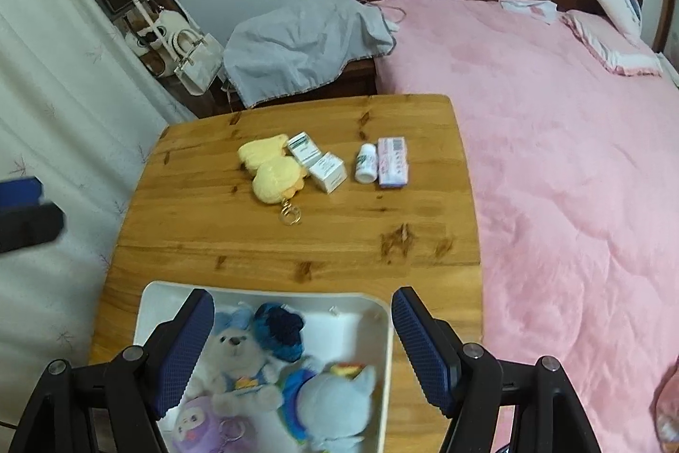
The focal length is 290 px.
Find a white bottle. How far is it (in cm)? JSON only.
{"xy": [366, 163], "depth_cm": 40.6}
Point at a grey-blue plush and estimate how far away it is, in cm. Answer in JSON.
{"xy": [338, 397], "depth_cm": 24.3}
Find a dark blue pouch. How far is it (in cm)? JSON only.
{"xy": [278, 328], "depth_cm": 31.1}
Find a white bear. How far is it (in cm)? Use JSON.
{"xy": [236, 359], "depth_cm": 29.7}
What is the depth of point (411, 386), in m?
0.283
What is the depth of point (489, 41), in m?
0.667
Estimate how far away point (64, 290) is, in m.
0.455
